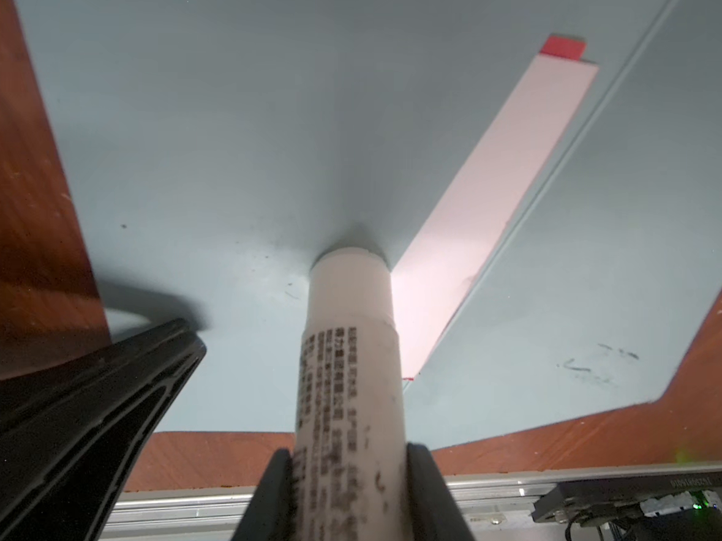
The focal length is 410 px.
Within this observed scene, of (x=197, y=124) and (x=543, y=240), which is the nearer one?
(x=197, y=124)

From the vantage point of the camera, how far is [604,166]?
0.103 metres

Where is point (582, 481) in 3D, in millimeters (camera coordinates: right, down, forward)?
(164, 146, 326)

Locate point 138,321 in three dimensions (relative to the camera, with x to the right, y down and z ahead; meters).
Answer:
(-0.072, 0.015, 0.134)

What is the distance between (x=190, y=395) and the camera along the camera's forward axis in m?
0.174

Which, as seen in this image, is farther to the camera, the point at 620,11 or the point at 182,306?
the point at 182,306

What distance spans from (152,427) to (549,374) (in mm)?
157

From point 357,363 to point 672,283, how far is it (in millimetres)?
117

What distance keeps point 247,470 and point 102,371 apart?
0.156 m

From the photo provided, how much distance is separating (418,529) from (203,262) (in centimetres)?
8.1

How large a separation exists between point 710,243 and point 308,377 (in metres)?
0.127

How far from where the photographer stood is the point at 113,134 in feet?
0.277

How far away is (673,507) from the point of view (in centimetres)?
31.4

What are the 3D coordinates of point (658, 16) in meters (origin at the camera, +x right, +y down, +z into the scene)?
(0.057, -0.046, 0.077)

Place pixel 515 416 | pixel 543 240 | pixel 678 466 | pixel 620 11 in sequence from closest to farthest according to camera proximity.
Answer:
1. pixel 620 11
2. pixel 543 240
3. pixel 515 416
4. pixel 678 466

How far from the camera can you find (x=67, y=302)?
0.406 ft

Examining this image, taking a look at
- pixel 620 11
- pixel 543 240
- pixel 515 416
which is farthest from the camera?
pixel 515 416

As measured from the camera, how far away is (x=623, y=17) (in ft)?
0.250

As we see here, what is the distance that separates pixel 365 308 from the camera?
106 mm

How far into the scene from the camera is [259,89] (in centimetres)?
8.0

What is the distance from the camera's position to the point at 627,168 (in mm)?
104

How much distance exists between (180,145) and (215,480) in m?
0.223

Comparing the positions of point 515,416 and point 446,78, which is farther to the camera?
point 515,416
